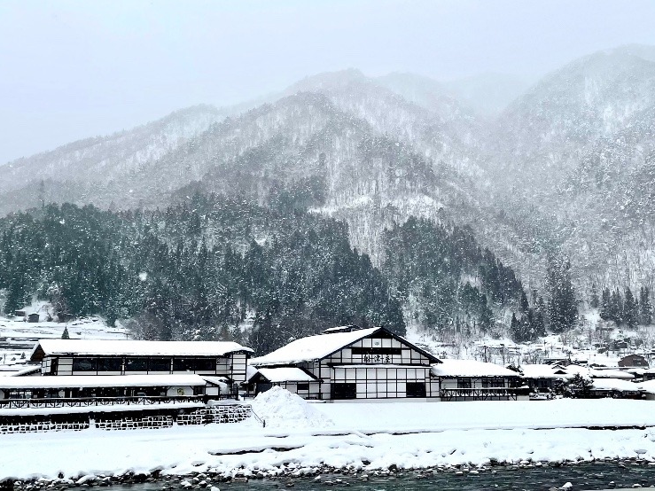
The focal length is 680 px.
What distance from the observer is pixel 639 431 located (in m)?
50.9

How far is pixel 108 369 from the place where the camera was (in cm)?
6779

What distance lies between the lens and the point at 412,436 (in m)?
46.3

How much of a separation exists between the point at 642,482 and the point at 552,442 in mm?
13002

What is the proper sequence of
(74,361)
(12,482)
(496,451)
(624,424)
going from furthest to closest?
(74,361)
(624,424)
(496,451)
(12,482)

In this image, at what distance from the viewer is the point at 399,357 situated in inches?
2934

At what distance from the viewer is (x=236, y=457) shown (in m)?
39.9

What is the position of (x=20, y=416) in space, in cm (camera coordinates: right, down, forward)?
(-2364, 1334, 5504)

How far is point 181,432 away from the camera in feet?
159

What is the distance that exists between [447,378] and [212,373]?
2647cm

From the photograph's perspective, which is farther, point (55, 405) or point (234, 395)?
point (234, 395)

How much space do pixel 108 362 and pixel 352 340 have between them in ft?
79.3

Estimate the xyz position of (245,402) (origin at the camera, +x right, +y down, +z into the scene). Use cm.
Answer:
(-717, 1406, 6142)

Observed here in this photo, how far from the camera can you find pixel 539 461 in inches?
1628

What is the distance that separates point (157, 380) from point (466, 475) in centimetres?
3439

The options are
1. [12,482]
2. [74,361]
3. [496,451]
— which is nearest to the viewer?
[12,482]

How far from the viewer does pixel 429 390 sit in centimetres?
7508

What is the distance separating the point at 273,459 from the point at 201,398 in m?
24.0

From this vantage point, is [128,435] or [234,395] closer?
[128,435]

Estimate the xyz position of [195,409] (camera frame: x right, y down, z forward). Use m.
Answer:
(-10.71, 13.43, 56.81)

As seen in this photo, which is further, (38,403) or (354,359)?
(354,359)

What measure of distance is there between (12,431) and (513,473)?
3571cm

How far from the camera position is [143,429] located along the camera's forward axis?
51930mm
